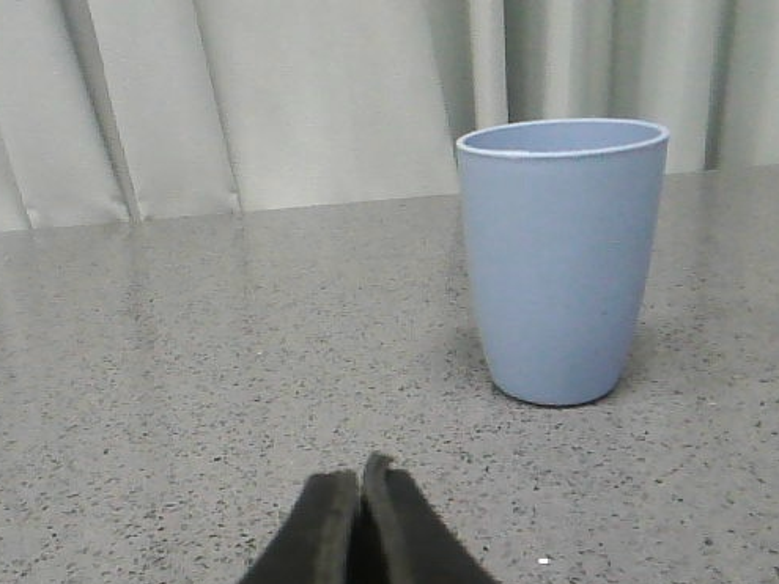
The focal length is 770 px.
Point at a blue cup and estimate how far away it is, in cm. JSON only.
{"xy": [561, 260], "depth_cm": 28.1}
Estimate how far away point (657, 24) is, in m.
0.648
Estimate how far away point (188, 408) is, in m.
0.342
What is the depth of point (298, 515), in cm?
10.3
